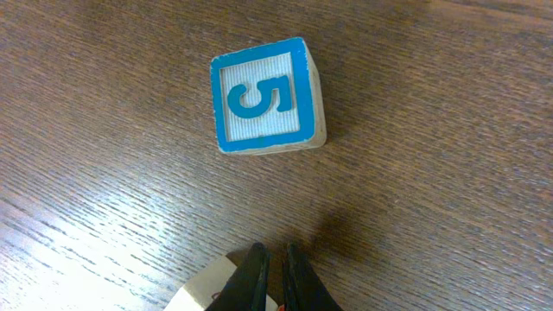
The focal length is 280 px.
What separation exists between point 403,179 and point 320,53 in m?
0.057

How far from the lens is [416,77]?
0.325ft

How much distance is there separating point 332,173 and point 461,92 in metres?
0.052

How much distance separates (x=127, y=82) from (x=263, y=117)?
88 mm

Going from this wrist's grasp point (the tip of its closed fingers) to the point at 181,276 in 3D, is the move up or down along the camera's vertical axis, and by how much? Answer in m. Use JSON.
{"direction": "down", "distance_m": 0.019}

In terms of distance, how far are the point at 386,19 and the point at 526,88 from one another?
0.167 feet

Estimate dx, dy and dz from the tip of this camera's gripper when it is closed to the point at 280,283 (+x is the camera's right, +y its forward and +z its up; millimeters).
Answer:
(3, 17, -17)

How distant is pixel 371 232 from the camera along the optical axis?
0.336 ft

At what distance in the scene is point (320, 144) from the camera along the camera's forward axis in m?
0.103

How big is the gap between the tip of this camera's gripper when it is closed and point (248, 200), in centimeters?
2.8

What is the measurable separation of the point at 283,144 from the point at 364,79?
0.151 feet

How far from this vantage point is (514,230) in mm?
90

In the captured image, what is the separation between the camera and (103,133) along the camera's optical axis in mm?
137

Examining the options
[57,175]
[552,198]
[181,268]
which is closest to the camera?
[552,198]

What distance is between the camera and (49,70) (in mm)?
148

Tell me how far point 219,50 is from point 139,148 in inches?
2.30

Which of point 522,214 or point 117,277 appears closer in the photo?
point 522,214

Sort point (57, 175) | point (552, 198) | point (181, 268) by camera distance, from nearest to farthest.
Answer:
point (552, 198)
point (181, 268)
point (57, 175)

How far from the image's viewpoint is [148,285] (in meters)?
0.129

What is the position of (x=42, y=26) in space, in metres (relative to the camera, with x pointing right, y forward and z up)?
(-0.125, 0.150, 0.069)

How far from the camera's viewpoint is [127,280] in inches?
5.20

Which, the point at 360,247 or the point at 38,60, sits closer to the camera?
the point at 360,247

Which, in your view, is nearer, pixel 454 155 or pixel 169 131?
pixel 454 155

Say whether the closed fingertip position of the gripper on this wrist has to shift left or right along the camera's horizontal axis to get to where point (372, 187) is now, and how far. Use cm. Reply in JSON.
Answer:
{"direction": "right", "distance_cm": 3.6}

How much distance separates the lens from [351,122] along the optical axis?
0.105 meters

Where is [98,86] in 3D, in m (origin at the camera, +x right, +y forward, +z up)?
(-0.088, 0.139, 0.034)

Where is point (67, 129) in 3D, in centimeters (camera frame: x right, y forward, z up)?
(-10.7, 14.4, 1.3)
